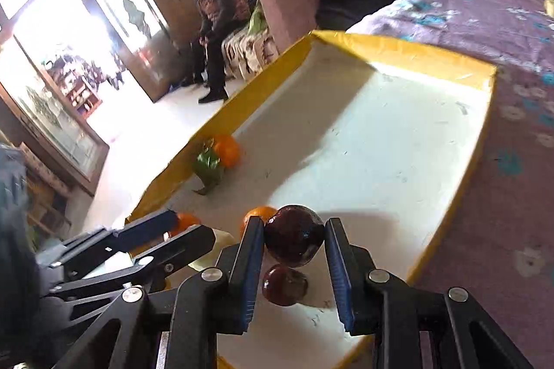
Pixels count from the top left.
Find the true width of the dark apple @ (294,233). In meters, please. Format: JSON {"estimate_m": 0.026}
